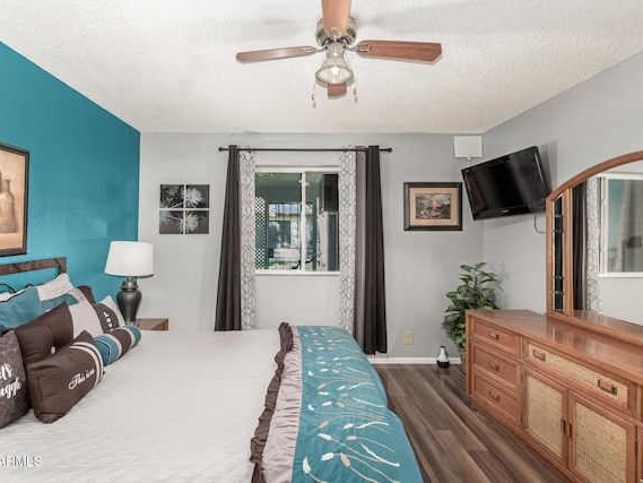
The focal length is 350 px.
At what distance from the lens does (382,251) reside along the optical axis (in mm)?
3858

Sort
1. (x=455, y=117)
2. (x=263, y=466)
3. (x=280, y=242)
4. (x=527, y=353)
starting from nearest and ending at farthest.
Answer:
(x=263, y=466)
(x=527, y=353)
(x=455, y=117)
(x=280, y=242)

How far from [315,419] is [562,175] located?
2.80m

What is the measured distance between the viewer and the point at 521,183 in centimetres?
312

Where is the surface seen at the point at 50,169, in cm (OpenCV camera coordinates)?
(-201, -54, 261)

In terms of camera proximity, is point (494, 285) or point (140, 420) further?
point (494, 285)

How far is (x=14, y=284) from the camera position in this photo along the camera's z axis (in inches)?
90.5

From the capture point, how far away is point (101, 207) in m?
3.28

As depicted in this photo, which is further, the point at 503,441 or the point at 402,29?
the point at 503,441

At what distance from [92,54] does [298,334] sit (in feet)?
7.71

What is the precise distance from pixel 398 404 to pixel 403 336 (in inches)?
42.7

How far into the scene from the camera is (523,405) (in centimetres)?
245

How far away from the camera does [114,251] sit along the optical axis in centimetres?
305

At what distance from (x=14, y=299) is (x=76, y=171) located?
1.47m

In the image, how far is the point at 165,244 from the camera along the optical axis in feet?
13.0

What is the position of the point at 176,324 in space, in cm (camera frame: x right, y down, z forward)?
(-162, 92, 394)

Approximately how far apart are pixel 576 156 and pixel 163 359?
3324 millimetres

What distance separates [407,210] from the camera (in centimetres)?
400

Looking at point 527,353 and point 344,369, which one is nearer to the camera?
point 344,369

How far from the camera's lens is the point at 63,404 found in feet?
4.77

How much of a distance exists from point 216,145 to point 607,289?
3.79 m

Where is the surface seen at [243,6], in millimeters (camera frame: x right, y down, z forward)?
(-401, -1211, 1812)

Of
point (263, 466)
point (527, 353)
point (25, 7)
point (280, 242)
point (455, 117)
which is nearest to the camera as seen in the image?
point (263, 466)
